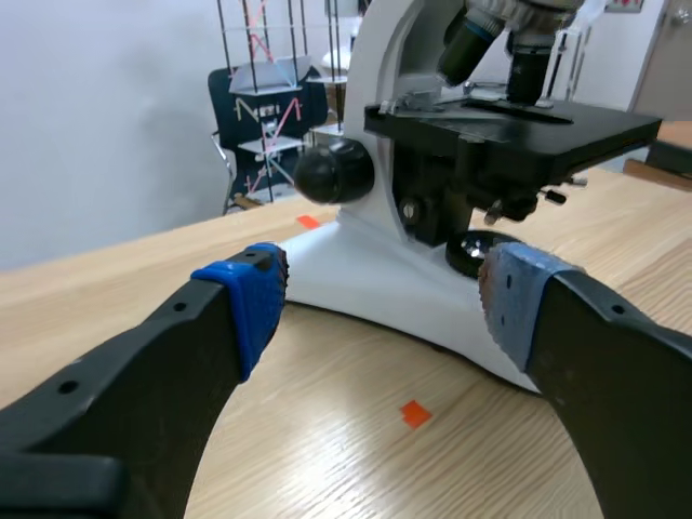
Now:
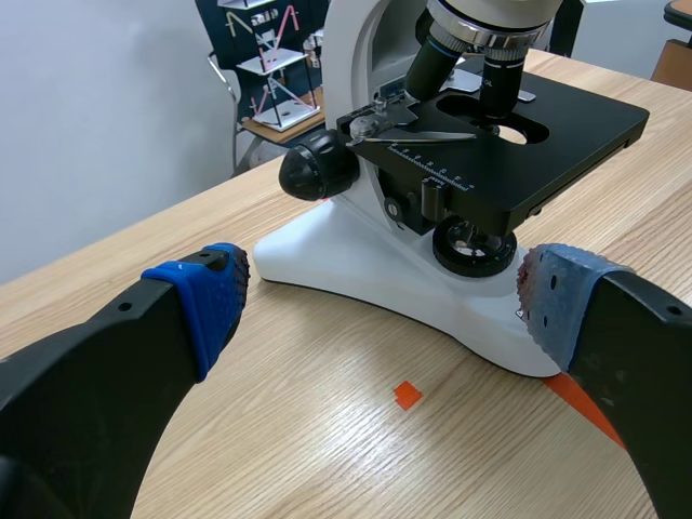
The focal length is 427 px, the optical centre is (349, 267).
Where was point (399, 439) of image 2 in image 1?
[407, 459]
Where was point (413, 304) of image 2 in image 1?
[423, 316]
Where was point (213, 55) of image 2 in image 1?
[217, 134]
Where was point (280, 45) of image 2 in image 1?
[281, 133]
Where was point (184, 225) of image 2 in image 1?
[174, 248]
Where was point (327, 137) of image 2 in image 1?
[344, 142]
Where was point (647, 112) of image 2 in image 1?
[659, 118]
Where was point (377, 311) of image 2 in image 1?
[379, 334]
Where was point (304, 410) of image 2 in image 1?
[295, 424]
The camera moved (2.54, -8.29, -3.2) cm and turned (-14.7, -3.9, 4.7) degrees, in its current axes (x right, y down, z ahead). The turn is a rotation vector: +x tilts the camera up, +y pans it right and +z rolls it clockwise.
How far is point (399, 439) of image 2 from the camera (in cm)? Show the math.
Match in image 1: (407, 459)
Lens distortion: small
Corrected for the turn = (407, 459) rotated by (14.7, 3.9, -4.7) degrees = (442, 334)
Parallax in y = 334 - 439 = -105 px
Pixels from centre = 334 - 267 = 67 px
Depth = (focal length · move down - pixels from centre · move ahead) / parallax = (427 · (-8.29) - 67 · (-3.2)) / (-105) = (-3539.83 - (-214.4)) / (-105) = -3325.43 / (-105) = 31.7 cm
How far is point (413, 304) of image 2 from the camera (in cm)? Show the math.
Match in image 1: (423, 316)
Lens distortion: small
Corrected for the turn = (423, 316) rotated by (14.7, 3.9, -4.7) degrees = (453, 198)
Parallax in y = 198 - 304 = -106 px
Pixels from centre = 198 - 267 = -69 px
Depth = (focal length · move down - pixels from centre · move ahead) / parallax = (427 · (-8.29) - (-69) · (-3.2)) / (-106) = (-3539.83 - 220.8) / (-106) = -3760.63 / (-106) = 35.5 cm
